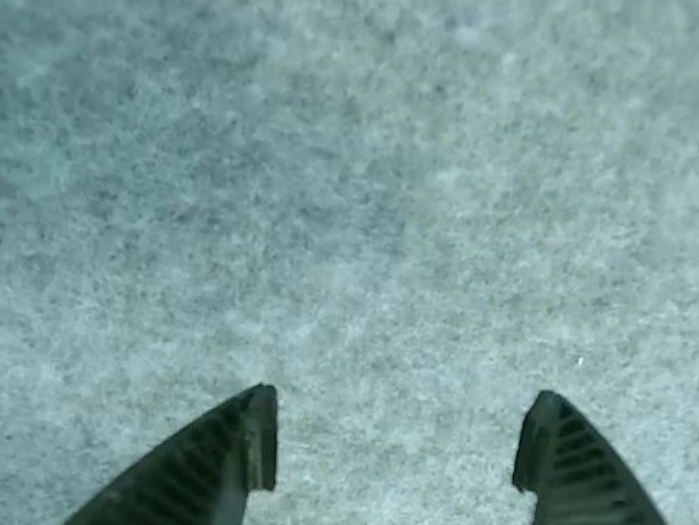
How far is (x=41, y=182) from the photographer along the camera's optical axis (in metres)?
0.152

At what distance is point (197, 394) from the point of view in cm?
16.5

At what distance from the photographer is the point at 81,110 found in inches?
5.87

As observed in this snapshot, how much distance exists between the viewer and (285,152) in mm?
153

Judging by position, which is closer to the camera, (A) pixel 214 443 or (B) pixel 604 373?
(A) pixel 214 443

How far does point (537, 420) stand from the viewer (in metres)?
0.115

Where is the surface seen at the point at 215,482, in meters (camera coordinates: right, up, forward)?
(-0.020, -0.033, 0.097)

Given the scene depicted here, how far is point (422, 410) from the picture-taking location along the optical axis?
170 mm

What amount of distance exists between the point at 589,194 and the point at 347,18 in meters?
0.071

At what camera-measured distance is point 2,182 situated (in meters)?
0.151

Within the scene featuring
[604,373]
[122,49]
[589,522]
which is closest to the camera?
[589,522]

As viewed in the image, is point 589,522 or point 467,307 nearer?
point 589,522

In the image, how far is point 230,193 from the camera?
155 mm

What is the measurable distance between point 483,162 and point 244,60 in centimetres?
6.0

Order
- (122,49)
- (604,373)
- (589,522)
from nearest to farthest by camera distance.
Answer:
(589,522), (122,49), (604,373)

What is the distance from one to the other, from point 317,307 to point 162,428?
52mm

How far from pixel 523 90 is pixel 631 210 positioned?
0.040 m

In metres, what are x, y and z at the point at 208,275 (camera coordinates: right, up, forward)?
(-0.035, -0.003, 0.159)

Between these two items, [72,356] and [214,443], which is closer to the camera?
[214,443]

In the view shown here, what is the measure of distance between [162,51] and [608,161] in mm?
106

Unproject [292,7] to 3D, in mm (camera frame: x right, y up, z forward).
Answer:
(-13, 56, 145)

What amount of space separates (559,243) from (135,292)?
0.105m

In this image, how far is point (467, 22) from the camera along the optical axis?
148 mm
